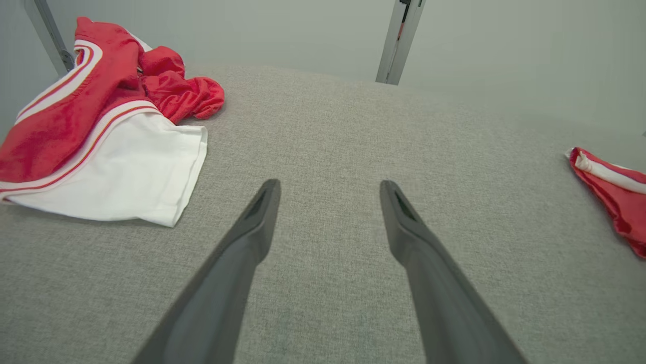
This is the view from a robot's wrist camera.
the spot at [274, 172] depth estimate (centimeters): 23.4
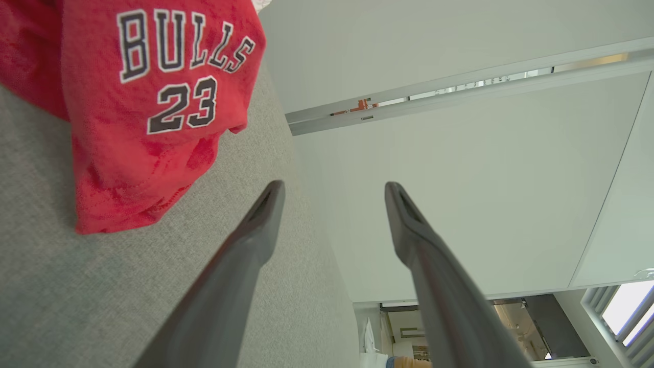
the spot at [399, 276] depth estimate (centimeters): 114.4
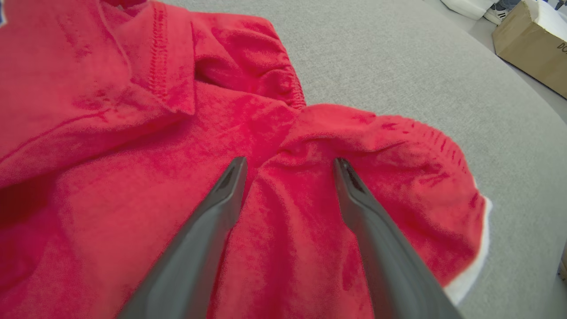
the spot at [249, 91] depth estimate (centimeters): 12.8
